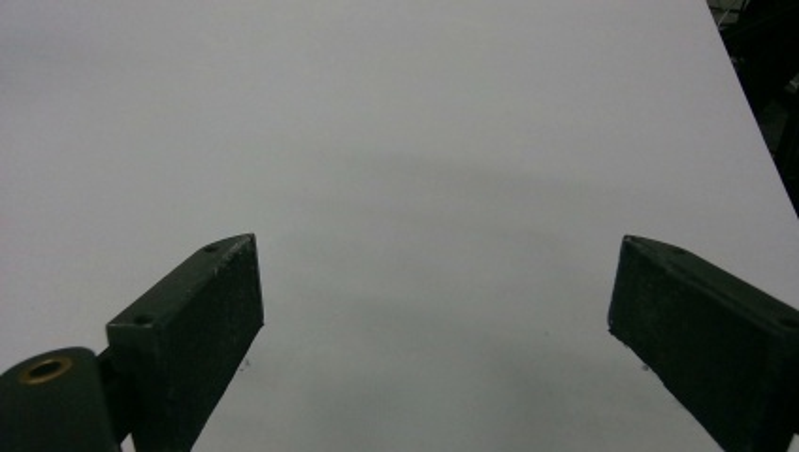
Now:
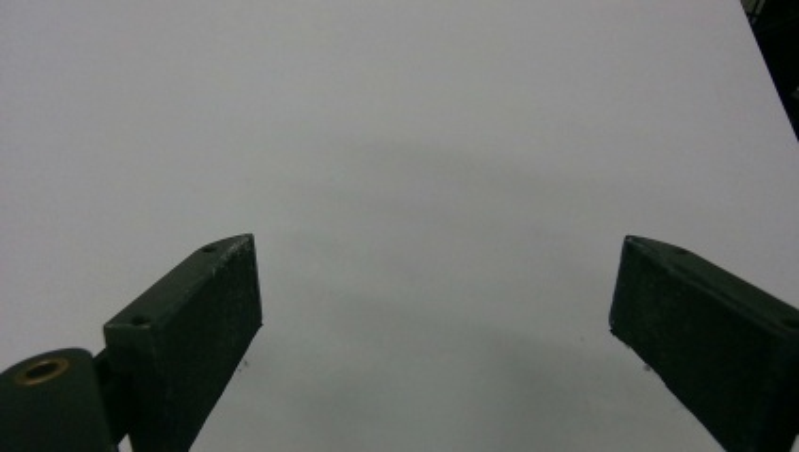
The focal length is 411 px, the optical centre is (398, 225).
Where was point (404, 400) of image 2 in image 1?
[370, 400]
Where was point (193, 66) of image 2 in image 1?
[174, 89]
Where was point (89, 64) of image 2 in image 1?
[76, 92]
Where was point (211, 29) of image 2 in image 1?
[193, 53]
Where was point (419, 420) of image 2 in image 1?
[384, 420]
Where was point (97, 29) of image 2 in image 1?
[84, 58]
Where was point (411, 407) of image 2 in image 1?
[377, 408]
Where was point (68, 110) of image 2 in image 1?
[55, 136]
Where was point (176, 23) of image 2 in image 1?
[159, 49]
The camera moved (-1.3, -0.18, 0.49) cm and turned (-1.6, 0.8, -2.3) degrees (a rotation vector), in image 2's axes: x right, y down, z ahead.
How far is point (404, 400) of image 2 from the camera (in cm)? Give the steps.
Same point in image 1: (370, 400)
Lens distortion: small
Without the rotation = (370, 400) rotated by (1.6, -0.8, 2.3) degrees = (358, 385)
Disparity in x = 358 - 404 = -46 px
Pixels from centre = 358 - 398 = -40 px
Depth = (focal length * move right - pixels from centre * move ahead) / disparity = (411 * (-1.3) - (-40) * 0.49) / (-46) = (-534.3 - (-19.6)) / (-46) = -514.7 / (-46) = 11.2 cm
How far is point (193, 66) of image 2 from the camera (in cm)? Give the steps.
Same point in image 1: (174, 89)
Lens distortion: small
Without the rotation = (174, 89) rotated by (1.6, -0.8, 2.3) degrees = (170, 66)
Disparity in x = 170 - 193 = -23 px
Pixels from centre = 170 - 398 = -228 px
Depth = (focal length * move right - pixels from centre * move ahead) / disparity = (411 * (-1.3) - (-228) * 0.49) / (-23) = (-534.3 - (-111.72)) / (-23) = -422.58 / (-23) = 18.4 cm
